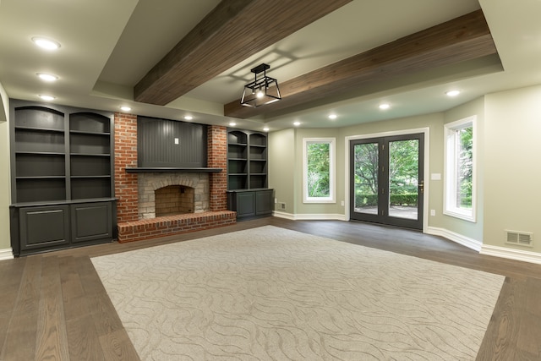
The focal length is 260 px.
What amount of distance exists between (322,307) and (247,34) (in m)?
2.44

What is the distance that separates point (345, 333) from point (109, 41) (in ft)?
10.1

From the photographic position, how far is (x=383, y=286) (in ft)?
8.80

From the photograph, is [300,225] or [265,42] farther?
[300,225]

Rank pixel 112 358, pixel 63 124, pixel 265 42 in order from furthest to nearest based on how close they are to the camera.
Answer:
pixel 63 124 > pixel 265 42 > pixel 112 358

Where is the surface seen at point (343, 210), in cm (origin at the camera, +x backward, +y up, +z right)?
(-650, -75, 185)

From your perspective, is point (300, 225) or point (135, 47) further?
point (300, 225)

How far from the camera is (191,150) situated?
5965 mm

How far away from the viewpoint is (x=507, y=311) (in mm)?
2209

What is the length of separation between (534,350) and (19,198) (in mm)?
6340

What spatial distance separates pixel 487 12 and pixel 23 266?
5.47m

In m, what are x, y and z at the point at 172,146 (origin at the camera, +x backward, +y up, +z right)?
(-5.65, 0.74, -2.16)

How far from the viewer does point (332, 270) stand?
3098 mm

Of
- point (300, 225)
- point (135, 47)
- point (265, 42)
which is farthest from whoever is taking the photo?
point (300, 225)

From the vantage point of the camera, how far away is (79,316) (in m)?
2.14

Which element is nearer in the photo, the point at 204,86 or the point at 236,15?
the point at 236,15

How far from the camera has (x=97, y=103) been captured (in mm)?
4207

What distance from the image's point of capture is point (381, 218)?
5.87m

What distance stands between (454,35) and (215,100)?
3.75 meters

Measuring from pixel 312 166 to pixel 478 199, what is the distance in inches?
141

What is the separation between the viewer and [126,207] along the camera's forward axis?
4.93 m

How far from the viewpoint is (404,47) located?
2.72 metres

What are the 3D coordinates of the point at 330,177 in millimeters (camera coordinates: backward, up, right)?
(-6684, 66, 1547)
